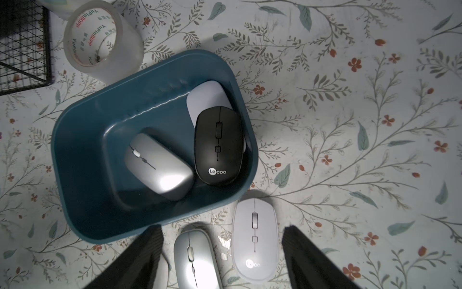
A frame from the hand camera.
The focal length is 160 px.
3.3 cm wide hole, the black mouse at [219, 135] pass or not
no
Set the gripper width for the grey mouse at [157, 167]: how wide is it? Use a full sentence.
The breadth of the grey mouse at [157, 167] is about 5.6 cm.
Camera distance of the grey mouse at [157, 167]? Use a full sentence.
Seen from the camera, the grey mouse at [157, 167] lies at a depth of 22.1 cm.
